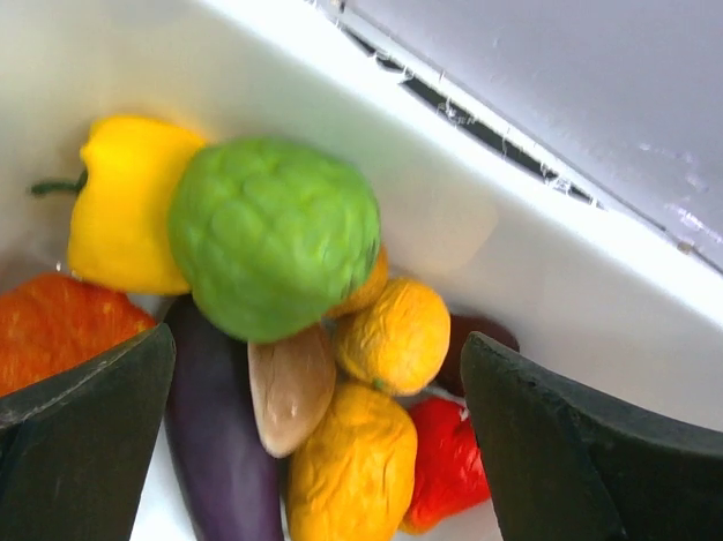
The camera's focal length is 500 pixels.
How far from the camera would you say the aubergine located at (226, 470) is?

22.0 cm.

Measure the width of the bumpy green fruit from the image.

6.7 cm.

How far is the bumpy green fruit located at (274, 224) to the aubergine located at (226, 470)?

12.7 cm.

